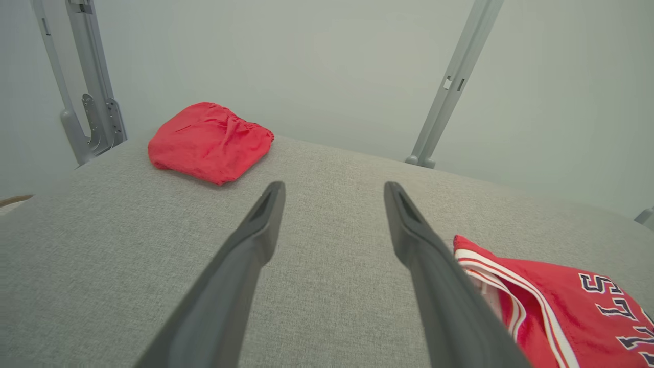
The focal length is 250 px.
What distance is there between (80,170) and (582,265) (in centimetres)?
66.8

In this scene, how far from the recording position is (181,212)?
10.54 inches

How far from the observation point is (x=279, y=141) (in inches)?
17.19

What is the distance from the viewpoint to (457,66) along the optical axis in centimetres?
64.1

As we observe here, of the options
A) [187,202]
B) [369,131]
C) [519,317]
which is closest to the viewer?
[519,317]

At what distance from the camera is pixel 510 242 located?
330 mm

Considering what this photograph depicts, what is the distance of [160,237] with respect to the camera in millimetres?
238

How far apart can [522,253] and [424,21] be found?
54.5 cm

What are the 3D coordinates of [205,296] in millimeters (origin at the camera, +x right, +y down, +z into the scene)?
(-30, 30, 62)

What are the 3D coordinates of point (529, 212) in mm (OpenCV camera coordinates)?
(340, 62, 406)

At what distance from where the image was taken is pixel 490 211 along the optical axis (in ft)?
1.25

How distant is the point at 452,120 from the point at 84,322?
2.682 feet

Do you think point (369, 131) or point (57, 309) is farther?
point (369, 131)

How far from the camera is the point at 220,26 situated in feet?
1.94

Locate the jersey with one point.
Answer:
(562, 296)

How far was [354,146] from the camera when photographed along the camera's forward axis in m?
0.76

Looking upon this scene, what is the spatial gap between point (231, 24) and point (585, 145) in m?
1.08

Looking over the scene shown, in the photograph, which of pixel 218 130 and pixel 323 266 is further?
pixel 218 130
